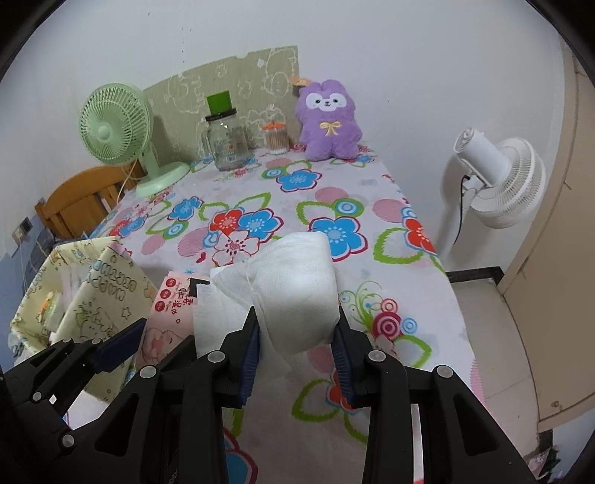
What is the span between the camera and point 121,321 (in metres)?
0.178

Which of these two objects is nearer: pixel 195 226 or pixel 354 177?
pixel 195 226

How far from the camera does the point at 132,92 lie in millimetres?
291

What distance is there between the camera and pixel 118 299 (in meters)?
0.177

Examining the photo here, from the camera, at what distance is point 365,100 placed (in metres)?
0.485

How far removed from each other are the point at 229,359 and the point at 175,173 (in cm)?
59.0

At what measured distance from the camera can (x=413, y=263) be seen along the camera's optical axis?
0.239 metres

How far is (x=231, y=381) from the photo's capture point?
0.069m

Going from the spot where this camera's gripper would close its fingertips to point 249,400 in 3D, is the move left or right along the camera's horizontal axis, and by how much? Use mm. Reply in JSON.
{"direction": "left", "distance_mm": 39}

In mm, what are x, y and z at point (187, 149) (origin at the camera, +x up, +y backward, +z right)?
(323, -592, -330)

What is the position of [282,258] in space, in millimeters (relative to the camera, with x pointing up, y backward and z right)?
(-2, -122, -7)

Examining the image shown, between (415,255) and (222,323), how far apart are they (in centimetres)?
22.5

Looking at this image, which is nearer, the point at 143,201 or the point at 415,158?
the point at 143,201

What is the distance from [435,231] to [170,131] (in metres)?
0.991

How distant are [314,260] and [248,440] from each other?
150 millimetres

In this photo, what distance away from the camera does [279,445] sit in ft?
0.424

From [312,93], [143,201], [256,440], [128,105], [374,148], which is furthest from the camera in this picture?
[374,148]

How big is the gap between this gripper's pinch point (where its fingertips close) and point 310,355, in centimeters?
7.4

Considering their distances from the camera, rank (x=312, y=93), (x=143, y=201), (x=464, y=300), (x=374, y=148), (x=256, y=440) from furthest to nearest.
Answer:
(x=464, y=300) > (x=374, y=148) > (x=143, y=201) > (x=312, y=93) > (x=256, y=440)

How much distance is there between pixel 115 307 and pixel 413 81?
76.0 centimetres

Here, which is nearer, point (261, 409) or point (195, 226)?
point (261, 409)

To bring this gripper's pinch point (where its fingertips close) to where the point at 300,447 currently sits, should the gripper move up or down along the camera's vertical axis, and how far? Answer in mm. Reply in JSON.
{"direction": "down", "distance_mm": 107}

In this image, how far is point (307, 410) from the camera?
0.149 m

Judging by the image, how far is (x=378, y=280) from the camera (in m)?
0.230

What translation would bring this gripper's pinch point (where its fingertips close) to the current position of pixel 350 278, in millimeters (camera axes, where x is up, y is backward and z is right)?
(12, -108, 57)

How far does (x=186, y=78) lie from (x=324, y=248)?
25.63 inches

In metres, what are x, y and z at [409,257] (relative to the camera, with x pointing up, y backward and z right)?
(-0.003, -0.246, 0.134)
